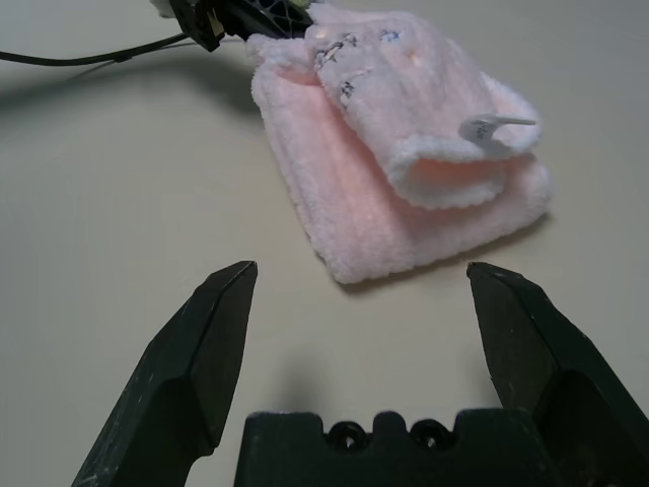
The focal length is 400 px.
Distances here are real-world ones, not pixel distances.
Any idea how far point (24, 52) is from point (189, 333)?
Around 377 millimetres, point to point.
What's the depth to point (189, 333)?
That's 85 millimetres.
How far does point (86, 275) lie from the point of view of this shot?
177 millimetres from the camera.
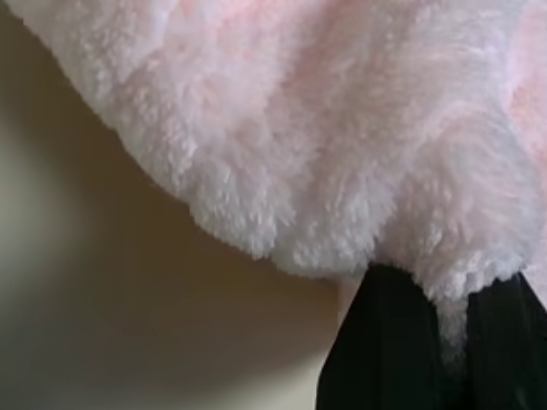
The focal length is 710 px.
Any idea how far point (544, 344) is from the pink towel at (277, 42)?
Around 57 millimetres, point to point.
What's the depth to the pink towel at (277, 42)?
That's 105 millimetres.
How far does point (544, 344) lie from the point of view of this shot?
84 millimetres from the camera.
